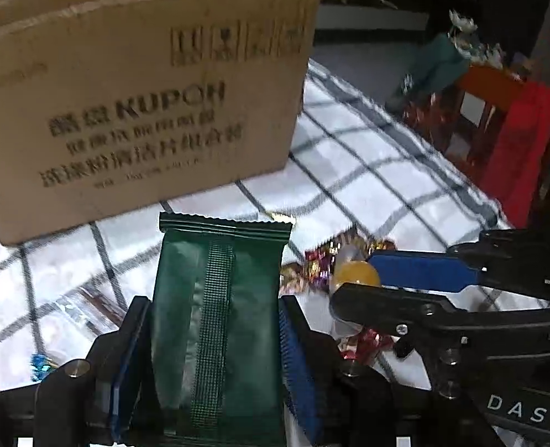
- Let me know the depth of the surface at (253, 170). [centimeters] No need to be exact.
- approx. 26 cm
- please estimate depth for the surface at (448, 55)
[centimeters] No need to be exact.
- approx. 43 cm
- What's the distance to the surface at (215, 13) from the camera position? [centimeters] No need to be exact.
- approx. 14 cm
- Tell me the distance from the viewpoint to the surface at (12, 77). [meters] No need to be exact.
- approx. 0.11 m
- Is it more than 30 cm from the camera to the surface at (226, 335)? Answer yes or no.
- no
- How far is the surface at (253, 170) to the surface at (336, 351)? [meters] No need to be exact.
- approx. 0.19 m
